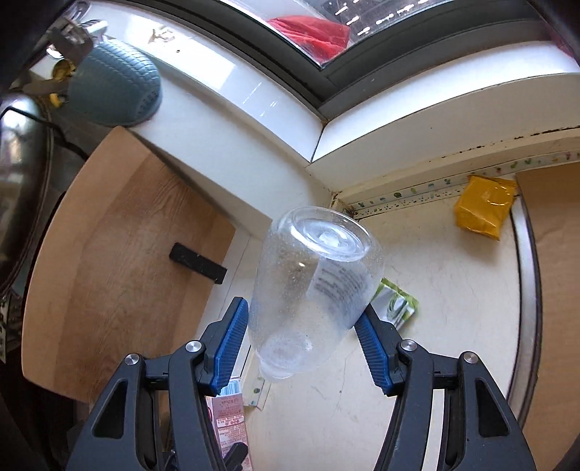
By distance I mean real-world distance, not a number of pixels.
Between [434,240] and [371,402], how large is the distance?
19.3 centimetres

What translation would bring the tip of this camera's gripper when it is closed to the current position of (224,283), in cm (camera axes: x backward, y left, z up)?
(-17.6, 10.3, -1.5)

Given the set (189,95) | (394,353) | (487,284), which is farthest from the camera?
(189,95)

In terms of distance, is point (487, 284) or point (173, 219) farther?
point (173, 219)

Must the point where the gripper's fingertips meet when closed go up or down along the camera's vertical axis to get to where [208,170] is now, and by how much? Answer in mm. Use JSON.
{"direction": "up", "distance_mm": 119}

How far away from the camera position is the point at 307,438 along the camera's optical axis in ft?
0.675

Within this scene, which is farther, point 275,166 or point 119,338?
point 275,166

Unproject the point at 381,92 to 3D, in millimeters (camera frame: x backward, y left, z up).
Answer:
(-250, -122, 224)

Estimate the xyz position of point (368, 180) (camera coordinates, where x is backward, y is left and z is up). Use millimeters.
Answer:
(-277, -95, 88)

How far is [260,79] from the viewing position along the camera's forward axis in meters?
0.253

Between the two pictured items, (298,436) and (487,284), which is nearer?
(487,284)

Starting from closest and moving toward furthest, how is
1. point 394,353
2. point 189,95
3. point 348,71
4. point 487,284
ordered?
point 394,353
point 487,284
point 189,95
point 348,71

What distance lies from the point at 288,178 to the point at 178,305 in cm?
20.8

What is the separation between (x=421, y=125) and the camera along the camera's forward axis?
17.9 cm

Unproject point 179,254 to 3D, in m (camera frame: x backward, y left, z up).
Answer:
(-0.226, 0.130, -0.008)

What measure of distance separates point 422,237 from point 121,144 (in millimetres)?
348

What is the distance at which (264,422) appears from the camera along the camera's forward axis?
0.265 meters

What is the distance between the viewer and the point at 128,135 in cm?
16.0

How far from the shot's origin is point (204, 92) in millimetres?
206

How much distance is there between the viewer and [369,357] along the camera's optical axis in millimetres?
83

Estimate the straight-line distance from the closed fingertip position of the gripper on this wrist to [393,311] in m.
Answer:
0.142

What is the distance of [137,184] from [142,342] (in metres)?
0.165

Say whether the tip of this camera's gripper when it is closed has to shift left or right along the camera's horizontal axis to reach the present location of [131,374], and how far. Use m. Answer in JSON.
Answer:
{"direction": "left", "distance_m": 0.059}

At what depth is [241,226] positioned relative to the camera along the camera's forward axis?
28.8 cm

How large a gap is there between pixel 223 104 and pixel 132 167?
0.428 ft

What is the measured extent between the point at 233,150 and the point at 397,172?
0.196 m

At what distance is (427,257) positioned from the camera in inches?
8.80
